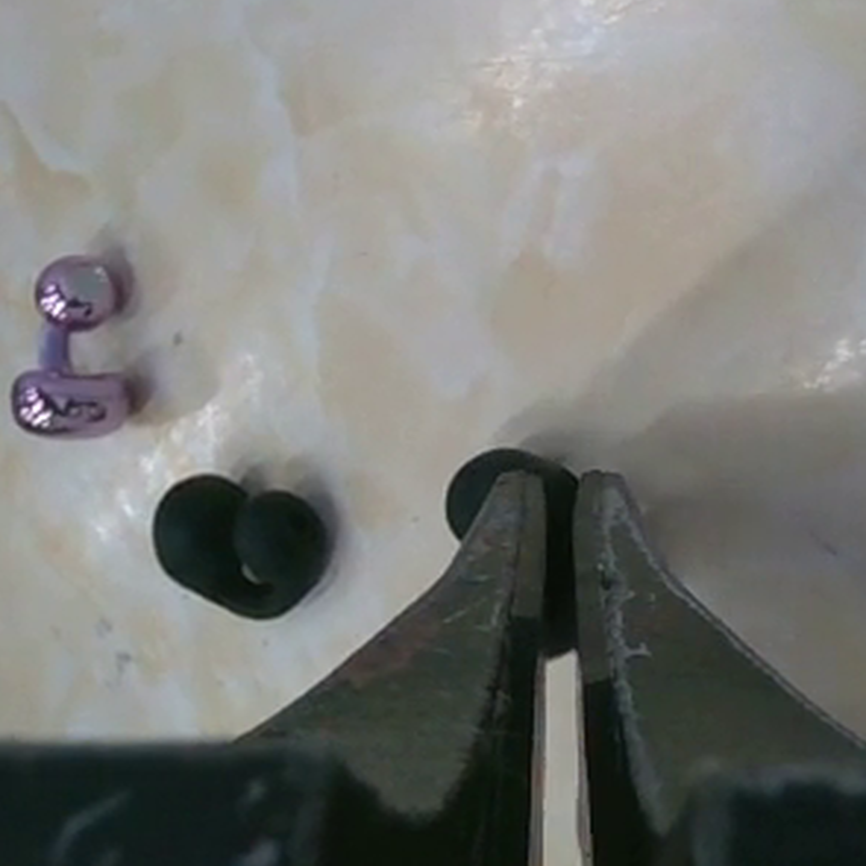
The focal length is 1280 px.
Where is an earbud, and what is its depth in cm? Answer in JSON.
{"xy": [68, 403], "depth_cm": 20.1}
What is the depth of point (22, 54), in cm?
21.7
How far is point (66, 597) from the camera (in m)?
0.229
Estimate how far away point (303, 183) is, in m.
0.184
